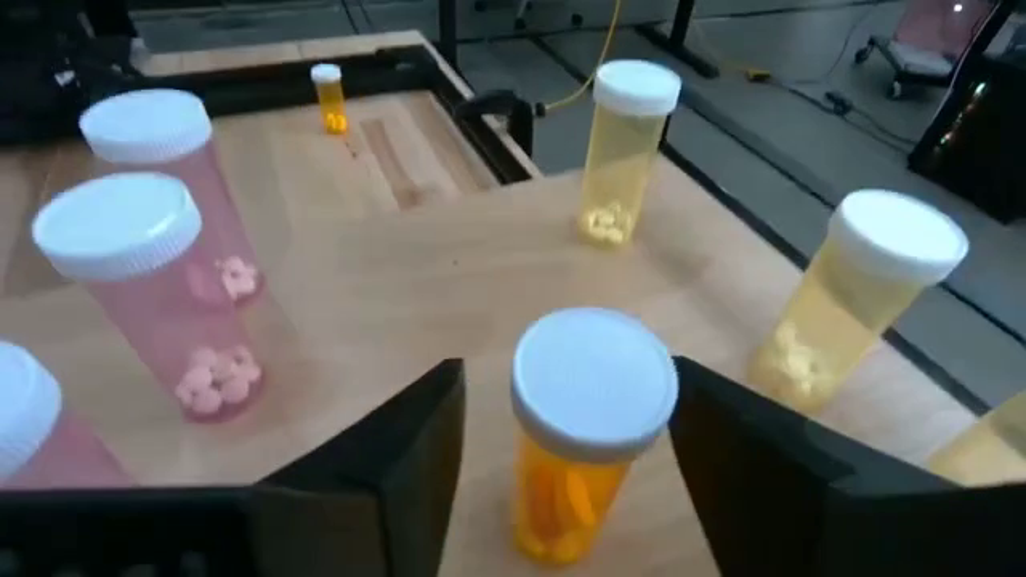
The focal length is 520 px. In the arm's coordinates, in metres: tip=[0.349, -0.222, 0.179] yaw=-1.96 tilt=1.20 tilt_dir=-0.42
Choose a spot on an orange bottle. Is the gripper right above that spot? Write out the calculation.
Orange bottle: pixel (581, 441)
Going straight down, the gripper lands at: (573, 376)
Offset right in the image ~ -0.003 m
Offset up in the image ~ -0.027 m
Image right, in the arm's axes = (cos(yaw), sin(yaw)) = (cos(-1.96), sin(-1.96)) = (-0.379, -0.925)
Image up, in the arm's axes = (-sin(yaw), cos(yaw)) = (0.925, -0.379)
Move = offset right * image right + offset up * image up = -0.003 * (-0.379, -0.925) + (-0.027) * (0.925, -0.379) = (-0.024, 0.013) m
Target = tip + move = (0.349, -0.222) + (-0.024, 0.013) = (0.325, -0.209) m
Length of the move = sqrt((-0.024)**2 + 0.013**2) = 0.027 m
Lined up (within 0.02 m)? 0.027 >= 0.02, so no
